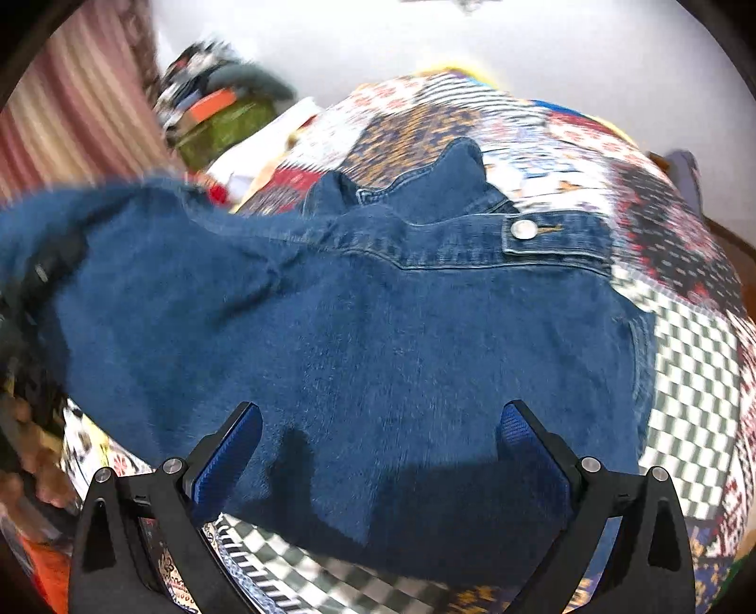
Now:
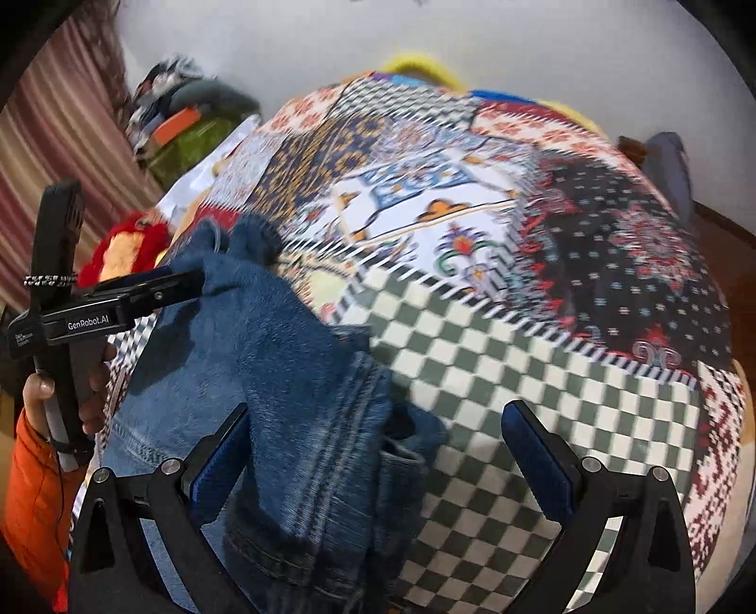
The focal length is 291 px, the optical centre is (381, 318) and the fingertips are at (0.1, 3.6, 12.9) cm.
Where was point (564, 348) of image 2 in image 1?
[653, 289]
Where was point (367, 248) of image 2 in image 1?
[529, 203]
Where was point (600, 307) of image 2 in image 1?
[667, 266]
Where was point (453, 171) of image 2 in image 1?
[562, 161]
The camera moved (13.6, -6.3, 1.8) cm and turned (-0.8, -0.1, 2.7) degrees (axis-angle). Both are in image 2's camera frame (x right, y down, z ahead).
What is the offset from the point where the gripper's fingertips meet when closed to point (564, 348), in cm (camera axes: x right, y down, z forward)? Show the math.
Match in image 1: (653, 289)
Lens distortion: too large to triangulate
Depth: about 16.3 cm
Right of the camera: about 12.1 cm
Down from the camera: about 2.0 cm
From the fingertips = (right, down, depth) - fingertips = (12.1, 2.0, 16.3) - (0.1, 3.6, 12.9) = (12.0, -1.6, 3.4) cm
If I closed now, would that point be between the fingertips? no
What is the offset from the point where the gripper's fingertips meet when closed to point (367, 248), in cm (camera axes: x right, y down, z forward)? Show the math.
Match in image 1: (529, 203)
Lens distortion: too large to triangulate
Depth: about 20.3 cm
Right of the camera = (x - centre x) * depth / focal length = (367 - 381) * 20.3 / 291 = -1.0 cm
Down from the camera = (y - centre y) * depth / focal length = (248 - 318) * 20.3 / 291 = -4.9 cm
From the fingertips = (right, down, depth) - fingertips = (-1.0, -4.9, 20.3) - (0.1, 3.6, 12.9) = (-1.1, -8.5, 7.4) cm
If I closed now, would that point be between the fingertips? no
